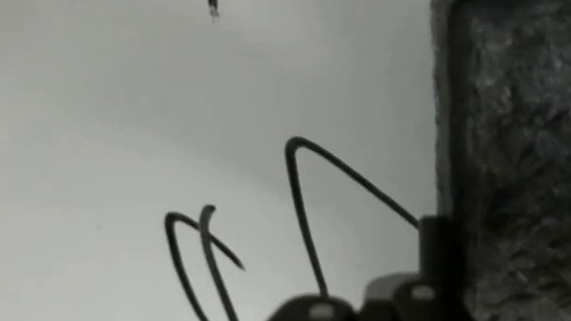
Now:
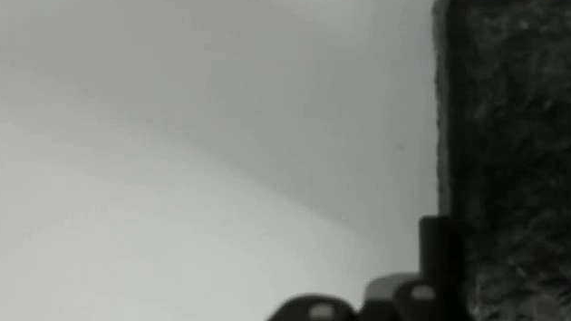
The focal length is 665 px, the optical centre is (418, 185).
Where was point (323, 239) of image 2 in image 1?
[70, 303]
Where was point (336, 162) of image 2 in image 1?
[71, 235]
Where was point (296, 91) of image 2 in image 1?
[31, 178]
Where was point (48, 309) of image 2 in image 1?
out of view
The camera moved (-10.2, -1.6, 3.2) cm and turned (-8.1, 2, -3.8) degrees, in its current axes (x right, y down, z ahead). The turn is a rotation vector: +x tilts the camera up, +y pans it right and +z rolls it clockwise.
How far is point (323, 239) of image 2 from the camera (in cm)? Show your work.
In image 1: (70, 303)
Lens distortion: small
Corrected for the turn = (70, 303) rotated by (8.1, -2, 3.8) degrees = (40, 185)
Parallax in x = 40 - 323 = -283 px
Pixels from centre = 40 - 418 = -378 px
Depth = (focal length · move right - pixels from centre · move ahead) / parallax = (665 · (-10.2) - (-378) · 3.2) / (-283) = (-6783 - (-1209.6)) / (-283) = -5573.4 / (-283) = 19.7 cm
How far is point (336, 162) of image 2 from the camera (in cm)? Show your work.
In image 1: (71, 235)
Lens distortion: small
Corrected for the turn = (71, 235) rotated by (8.1, -2, 3.8) degrees = (41, 117)
Parallax in x = 41 - 336 = -295 px
Pixels from centre = 41 - 418 = -377 px
Depth = (focal length · move right - pixels from centre · move ahead) / parallax = (665 · (-10.2) - (-377) · 3.2) / (-295) = (-6783 - (-1206.4)) / (-295) = -5576.6 / (-295) = 18.9 cm
